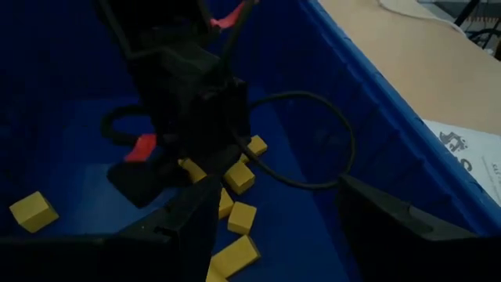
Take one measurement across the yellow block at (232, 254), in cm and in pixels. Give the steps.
Real size ≈ 3.1 cm
Edges: (227, 246), (242, 268)
Size in the image = √((242 - 227)² + (268 - 246)²) = 27 px
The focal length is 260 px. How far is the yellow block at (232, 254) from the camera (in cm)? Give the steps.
Distance from the camera = focal length × real size / size in the image = 260 × 3.1 / 27 = 29.9 cm
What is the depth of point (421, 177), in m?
0.203
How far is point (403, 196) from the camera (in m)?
0.223
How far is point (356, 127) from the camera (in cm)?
27.0
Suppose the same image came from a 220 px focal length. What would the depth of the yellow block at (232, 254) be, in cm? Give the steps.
Distance from the camera = focal length × real size / size in the image = 220 × 3.1 / 27 = 25.3 cm
